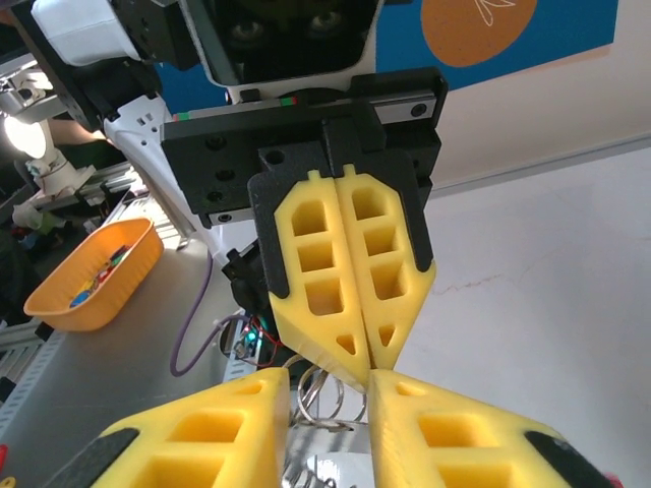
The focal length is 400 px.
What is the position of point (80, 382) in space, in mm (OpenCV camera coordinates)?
(-355, 203, 579)

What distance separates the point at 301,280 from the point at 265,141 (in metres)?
0.050

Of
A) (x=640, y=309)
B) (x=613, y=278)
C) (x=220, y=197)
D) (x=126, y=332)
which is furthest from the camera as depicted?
(x=126, y=332)

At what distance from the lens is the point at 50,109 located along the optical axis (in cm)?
73.3

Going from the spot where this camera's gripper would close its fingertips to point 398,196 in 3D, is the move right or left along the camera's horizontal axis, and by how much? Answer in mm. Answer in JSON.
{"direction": "right", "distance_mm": 22}

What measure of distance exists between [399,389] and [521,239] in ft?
1.685

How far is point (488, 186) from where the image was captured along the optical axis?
2.084 ft

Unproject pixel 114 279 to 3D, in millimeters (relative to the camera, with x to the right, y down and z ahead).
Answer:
(-347, 58, 659)

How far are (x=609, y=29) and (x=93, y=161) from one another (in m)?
1.333

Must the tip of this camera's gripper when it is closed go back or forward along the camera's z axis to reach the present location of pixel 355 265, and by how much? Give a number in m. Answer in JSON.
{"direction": "forward", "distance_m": 0.022}

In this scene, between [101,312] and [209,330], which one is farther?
[101,312]

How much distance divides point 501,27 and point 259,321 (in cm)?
54.3

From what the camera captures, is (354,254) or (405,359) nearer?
(354,254)

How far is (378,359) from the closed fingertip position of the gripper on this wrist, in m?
0.022

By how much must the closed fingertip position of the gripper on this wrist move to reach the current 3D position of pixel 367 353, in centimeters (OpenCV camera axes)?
(1.1, -0.4, 1.6)

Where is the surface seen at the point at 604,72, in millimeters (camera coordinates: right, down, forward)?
(443, -270, 624)

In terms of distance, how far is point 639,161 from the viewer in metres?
0.573

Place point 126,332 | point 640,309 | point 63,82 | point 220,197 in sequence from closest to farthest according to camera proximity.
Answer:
point 220,197
point 63,82
point 640,309
point 126,332

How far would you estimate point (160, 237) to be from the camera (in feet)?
2.742

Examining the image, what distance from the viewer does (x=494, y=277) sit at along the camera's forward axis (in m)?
0.495

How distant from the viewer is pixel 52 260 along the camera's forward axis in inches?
108.52

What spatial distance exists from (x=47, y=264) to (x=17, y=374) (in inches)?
99.69

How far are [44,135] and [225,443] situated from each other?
1.182 meters

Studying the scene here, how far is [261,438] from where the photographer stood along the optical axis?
0.207 ft

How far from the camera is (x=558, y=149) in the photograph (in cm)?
70.8

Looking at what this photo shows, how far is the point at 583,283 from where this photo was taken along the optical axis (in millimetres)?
450

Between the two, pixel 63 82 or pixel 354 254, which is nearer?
pixel 354 254
